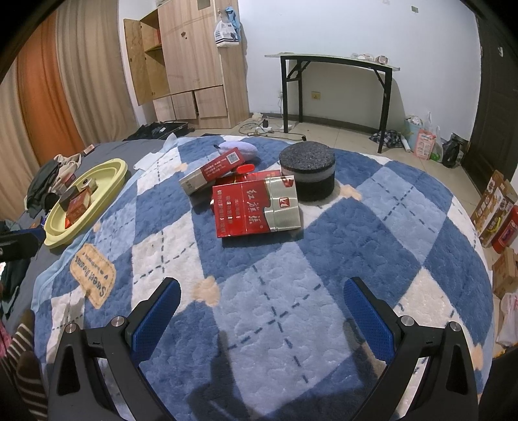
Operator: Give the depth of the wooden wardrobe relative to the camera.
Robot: 1.663 m.
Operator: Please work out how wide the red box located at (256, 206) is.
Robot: 0.052 m.
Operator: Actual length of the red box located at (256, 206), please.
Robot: 0.084 m.
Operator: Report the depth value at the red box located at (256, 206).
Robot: 0.201 m.
